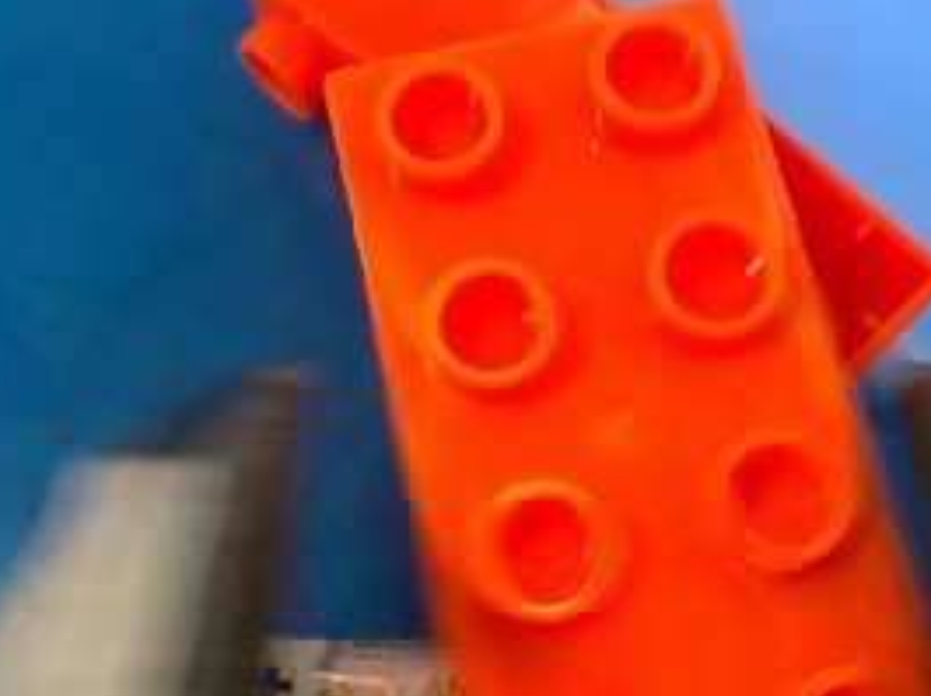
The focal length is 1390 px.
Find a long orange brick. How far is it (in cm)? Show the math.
Position in the image: (635, 459)
Edges: (413, 509), (855, 415)
Span in the image = sqrt((855 - 413)^2 + (509 - 415)^2) = 452 px
Physical span: about 3.0 cm
Distance = focal length * physical span / span in the image = 1390 * 3.0 / 452 = 9.2 cm
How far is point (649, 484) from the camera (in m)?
0.093
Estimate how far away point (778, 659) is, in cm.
8.8
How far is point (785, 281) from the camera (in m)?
0.096
